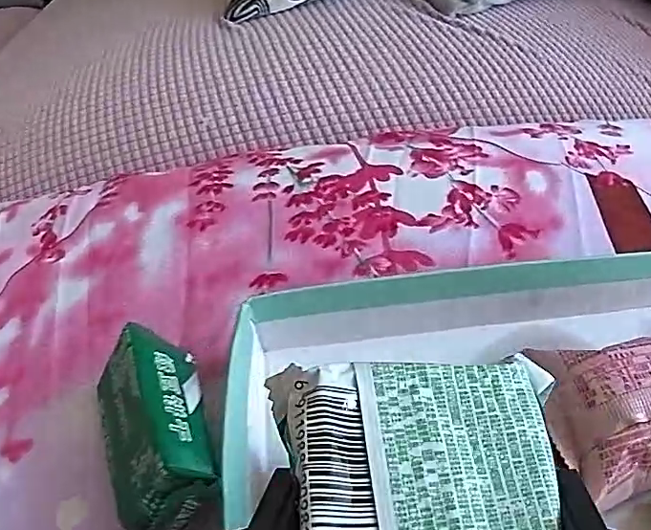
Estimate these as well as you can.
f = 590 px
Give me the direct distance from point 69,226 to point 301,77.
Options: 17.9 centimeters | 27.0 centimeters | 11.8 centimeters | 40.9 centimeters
17.9 centimeters
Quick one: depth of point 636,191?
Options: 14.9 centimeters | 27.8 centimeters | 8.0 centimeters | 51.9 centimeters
27.8 centimeters
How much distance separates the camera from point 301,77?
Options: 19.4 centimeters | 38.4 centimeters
38.4 centimeters
